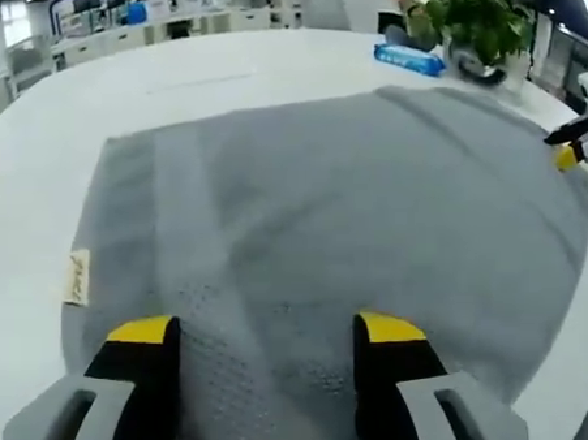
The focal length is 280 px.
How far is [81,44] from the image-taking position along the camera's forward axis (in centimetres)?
148.4

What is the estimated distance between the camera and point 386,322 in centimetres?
10.7

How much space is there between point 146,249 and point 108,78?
1.707 ft

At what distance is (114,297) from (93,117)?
0.304 meters

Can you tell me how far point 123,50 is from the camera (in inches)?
68.18

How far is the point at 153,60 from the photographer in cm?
52.5

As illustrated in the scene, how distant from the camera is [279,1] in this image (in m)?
2.459

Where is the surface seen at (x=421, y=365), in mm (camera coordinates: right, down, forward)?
(44, 49, 77)

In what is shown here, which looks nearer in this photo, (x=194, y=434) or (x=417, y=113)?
(x=194, y=434)

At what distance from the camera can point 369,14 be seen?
2.524 metres

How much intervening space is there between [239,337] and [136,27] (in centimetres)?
268.8

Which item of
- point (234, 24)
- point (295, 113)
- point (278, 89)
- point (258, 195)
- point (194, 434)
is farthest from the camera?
point (234, 24)

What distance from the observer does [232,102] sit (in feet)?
1.017

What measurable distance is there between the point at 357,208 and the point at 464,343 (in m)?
0.114

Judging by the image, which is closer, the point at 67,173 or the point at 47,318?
the point at 47,318

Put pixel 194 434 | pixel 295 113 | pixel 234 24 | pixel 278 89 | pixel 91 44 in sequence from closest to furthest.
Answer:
pixel 194 434 → pixel 295 113 → pixel 278 89 → pixel 91 44 → pixel 234 24

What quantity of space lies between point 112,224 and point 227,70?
0.365 meters

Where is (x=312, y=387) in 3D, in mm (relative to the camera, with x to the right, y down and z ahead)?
(10, 73, 106)

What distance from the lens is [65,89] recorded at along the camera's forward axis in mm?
429

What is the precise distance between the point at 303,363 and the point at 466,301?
10.3 cm

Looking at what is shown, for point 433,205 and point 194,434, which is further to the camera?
point 433,205

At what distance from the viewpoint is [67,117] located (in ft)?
0.976

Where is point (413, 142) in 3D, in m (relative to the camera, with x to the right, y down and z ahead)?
(0.128, -0.079, 0.264)
